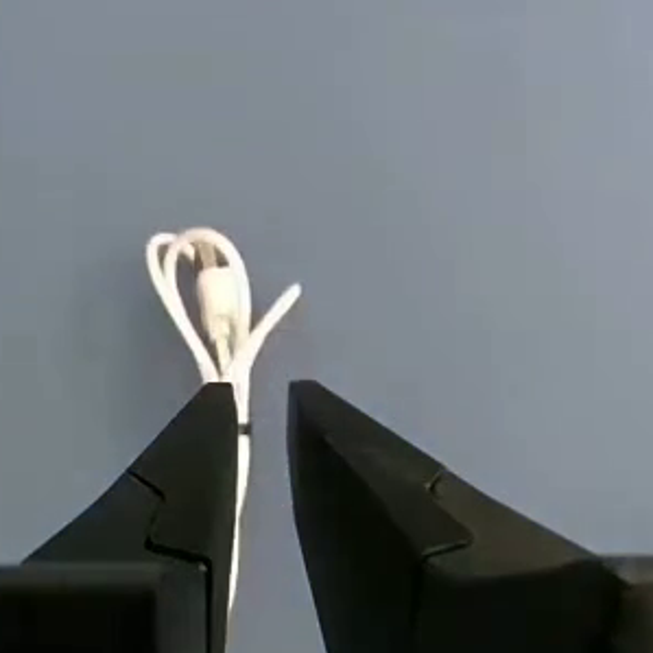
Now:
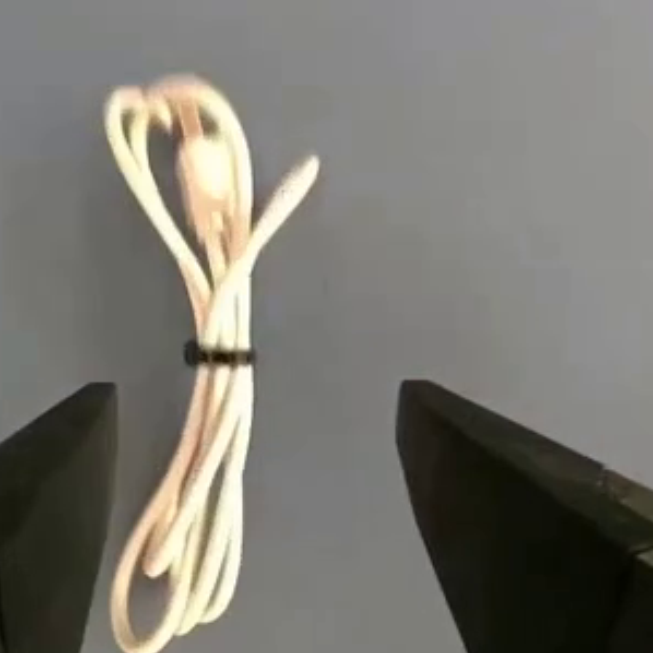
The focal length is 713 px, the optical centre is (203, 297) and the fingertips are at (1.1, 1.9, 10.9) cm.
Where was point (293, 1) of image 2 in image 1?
[283, 173]
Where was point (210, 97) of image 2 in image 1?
[222, 242]
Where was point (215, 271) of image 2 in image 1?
[222, 363]
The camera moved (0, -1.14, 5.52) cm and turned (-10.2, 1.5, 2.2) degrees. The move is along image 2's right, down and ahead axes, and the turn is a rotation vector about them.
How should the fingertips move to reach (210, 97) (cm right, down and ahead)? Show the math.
In image 1: (222, 242)
Lens distortion: small
Corrected for the turn = (222, 242) rotated by (10.2, -1.5, -2.2) degrees = (199, 111)
Shift in y = 111 - 97 = 14 px
Pixels from centre = 111 - 297 = -186 px
Depth = (focal length × move down - pixels from centre × move ahead) / shift = (713 × (-1.14) - (-186) × 5.52) / 14 = (-812.82 - (-1026.72)) / 14 = 213.9 / 14 = 15.3 cm
Right of the camera = (x - centre x) × depth / focal length = (210 - 203) × 15.3 / 713 = 0.2 cm
Down from the camera = (y - centre y) × depth / focal length = (97 - 297) × 15.3 / 713 = -4.3 cm
Offset = (right, down, depth) - fingertips = (0.2, -4.3, 15.3) - (1.1, 1.9, 10.9) = (-0.9, -6.2, 4.4) cm
Between the fingers? no
